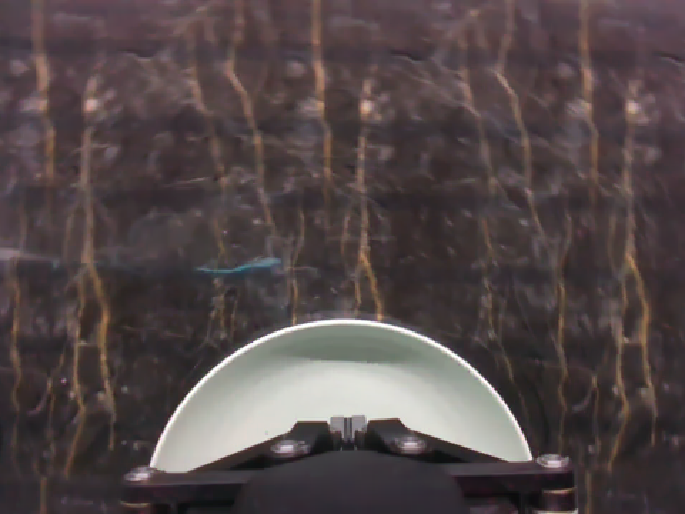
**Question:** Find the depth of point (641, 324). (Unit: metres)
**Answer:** Roughly 0.328 m.

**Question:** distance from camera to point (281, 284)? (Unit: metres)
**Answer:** 0.350 m.

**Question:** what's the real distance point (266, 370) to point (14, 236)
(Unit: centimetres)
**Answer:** roughly 16.0 cm

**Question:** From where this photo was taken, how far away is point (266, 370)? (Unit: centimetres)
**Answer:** I'd say 34.2 cm.

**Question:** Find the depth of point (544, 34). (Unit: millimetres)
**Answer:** It's about 324 mm away.

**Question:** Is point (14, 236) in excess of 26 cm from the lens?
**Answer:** yes

